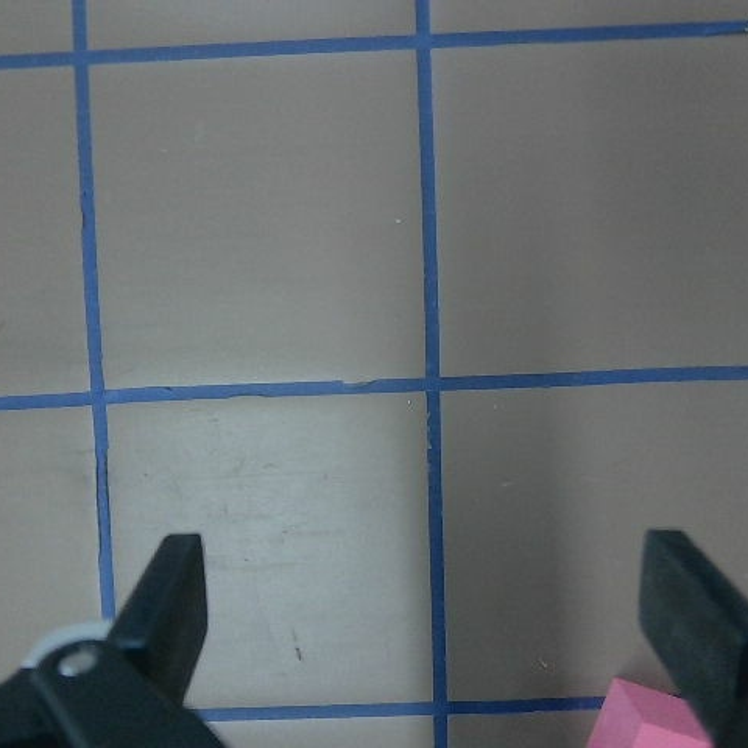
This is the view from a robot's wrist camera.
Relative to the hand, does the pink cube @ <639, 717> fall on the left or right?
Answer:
Right
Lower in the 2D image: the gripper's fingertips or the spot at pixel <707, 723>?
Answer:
The spot at pixel <707, 723>
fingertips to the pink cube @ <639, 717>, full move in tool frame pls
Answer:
15.8 centimeters right, 24.7 centimeters down, 27.3 centimeters forward
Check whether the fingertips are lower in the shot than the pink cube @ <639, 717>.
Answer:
Nope
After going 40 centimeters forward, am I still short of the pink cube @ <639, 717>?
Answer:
Nope
